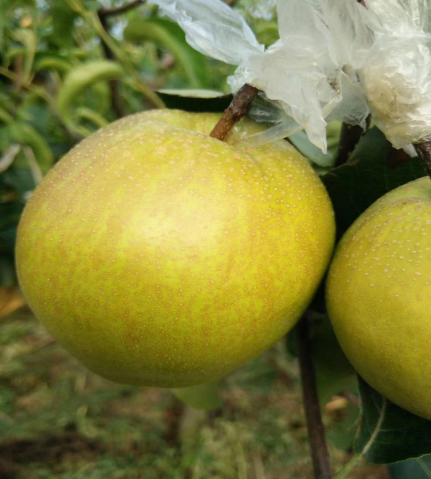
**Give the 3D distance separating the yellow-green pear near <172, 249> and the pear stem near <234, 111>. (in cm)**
5.0

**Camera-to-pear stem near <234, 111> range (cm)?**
23.4

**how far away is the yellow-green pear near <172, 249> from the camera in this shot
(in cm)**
21.2

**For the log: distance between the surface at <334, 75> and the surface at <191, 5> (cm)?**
5.0

